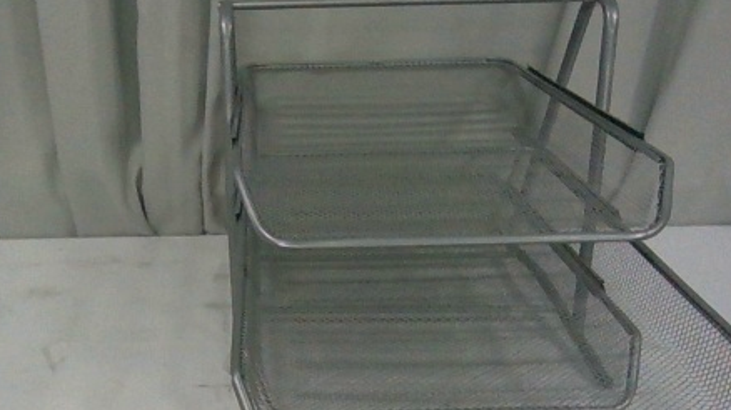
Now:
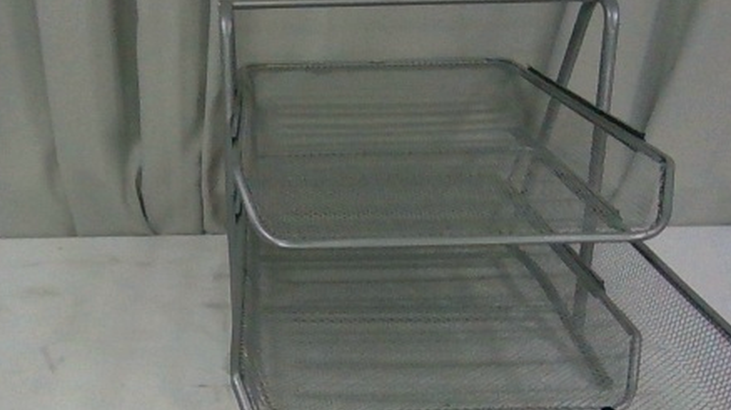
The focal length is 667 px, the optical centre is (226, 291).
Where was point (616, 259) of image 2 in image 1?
[616, 258]
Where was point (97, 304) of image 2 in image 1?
[98, 304]
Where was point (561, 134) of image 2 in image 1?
[561, 134]
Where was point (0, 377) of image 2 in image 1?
[1, 377]
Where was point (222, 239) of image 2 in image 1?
[223, 239]
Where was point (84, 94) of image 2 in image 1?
[84, 94]
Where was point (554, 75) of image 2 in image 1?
[554, 75]
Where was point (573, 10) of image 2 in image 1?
[572, 11]
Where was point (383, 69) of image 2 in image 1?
[382, 69]
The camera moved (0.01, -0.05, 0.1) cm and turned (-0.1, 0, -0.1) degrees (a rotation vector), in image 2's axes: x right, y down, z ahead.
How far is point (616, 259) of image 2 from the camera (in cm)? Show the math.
Same point in image 1: (616, 258)
Lens distortion: small
Without the rotation = (616, 258) rotated by (0.1, 0, 0.1) degrees = (616, 258)
Parallax in y = 258 - 259 = -1 px, too small to triangulate
Depth: about 44.4 cm
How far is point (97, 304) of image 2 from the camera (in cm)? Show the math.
Same point in image 1: (98, 304)
Lens distortion: small
Without the rotation = (98, 304) rotated by (0.1, 0, 0.1) degrees = (98, 303)
Parallax in x = 98 - 97 = 1 px, too small to triangulate
Depth: about 63.9 cm
